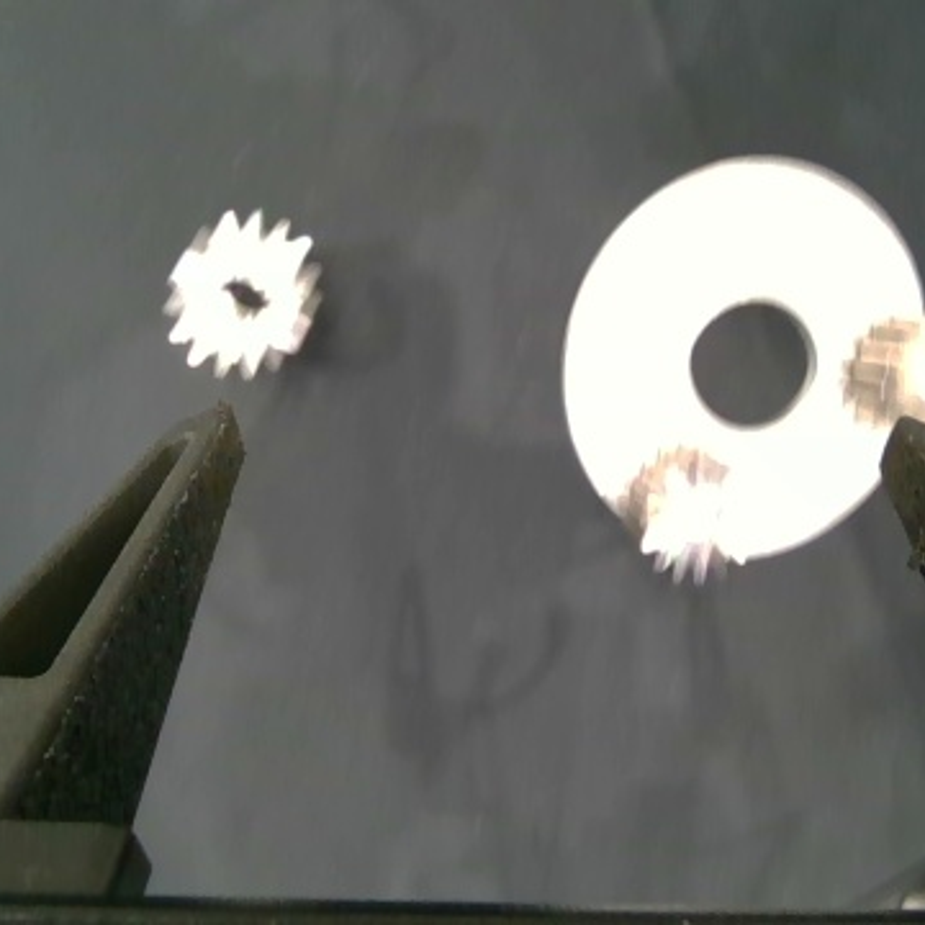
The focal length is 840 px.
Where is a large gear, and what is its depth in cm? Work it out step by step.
Position in the image: (245, 299)
Edges: (174, 273), (314, 315)
Size in the image = √((314 − 174)² + (315 − 273)²) = 146 px
Actual size ≈ 4.2 cm
Distance = focal length × actual size / size in the image = 840 × 4.2 / 146 = 24.2 cm
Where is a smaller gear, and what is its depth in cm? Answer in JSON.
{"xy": [918, 368], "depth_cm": 28.1}
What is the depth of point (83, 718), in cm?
7.7
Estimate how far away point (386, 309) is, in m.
0.281
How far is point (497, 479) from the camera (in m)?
0.300
